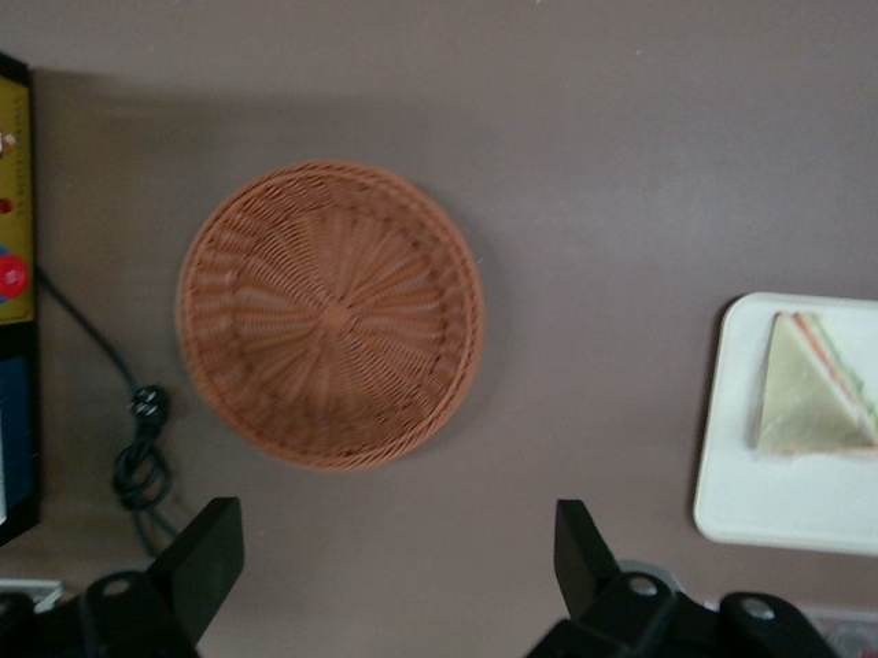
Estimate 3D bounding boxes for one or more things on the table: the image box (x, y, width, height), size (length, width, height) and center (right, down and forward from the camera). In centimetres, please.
- round wicker basket: [177, 160, 307, 310], [28.4, 28.3, 5.7], [-10.3, -1.1, 52.7] cm

